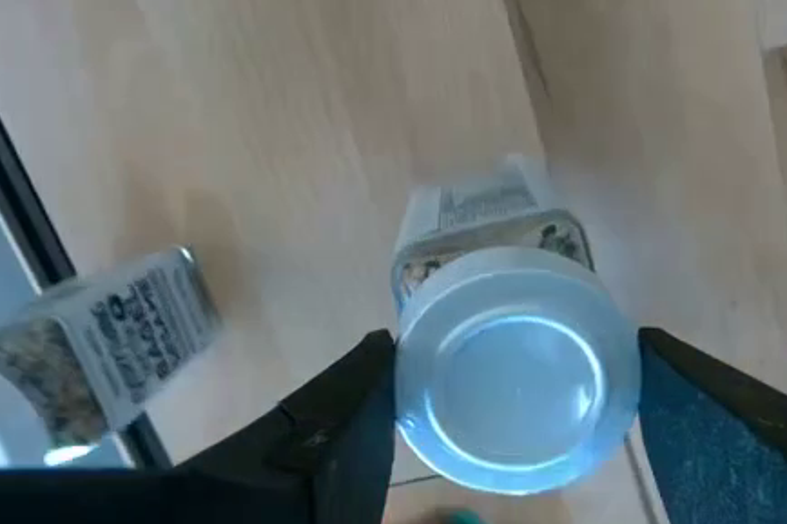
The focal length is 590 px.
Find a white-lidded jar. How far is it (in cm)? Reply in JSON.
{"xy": [519, 358], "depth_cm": 9.5}
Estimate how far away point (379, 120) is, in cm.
21.5
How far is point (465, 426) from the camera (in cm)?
9.9
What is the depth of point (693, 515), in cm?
8.1
